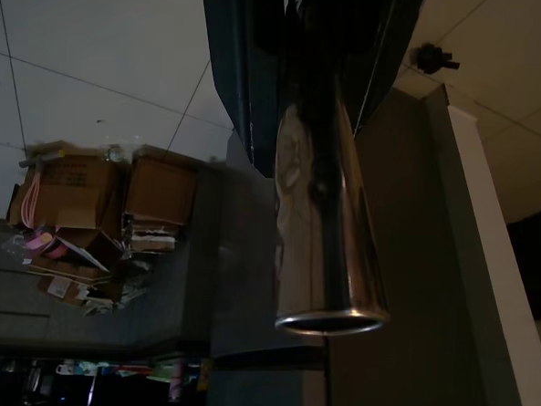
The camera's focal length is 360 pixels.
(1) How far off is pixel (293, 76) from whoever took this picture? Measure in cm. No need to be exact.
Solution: 7cm.
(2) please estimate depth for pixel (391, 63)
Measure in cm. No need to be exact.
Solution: 7cm.
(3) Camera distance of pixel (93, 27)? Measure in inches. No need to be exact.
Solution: 36in.
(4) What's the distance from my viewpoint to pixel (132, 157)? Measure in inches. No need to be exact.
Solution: 53in.
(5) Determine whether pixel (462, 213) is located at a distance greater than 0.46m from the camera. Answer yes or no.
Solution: Yes.
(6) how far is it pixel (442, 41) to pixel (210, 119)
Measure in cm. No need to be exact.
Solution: 71cm.
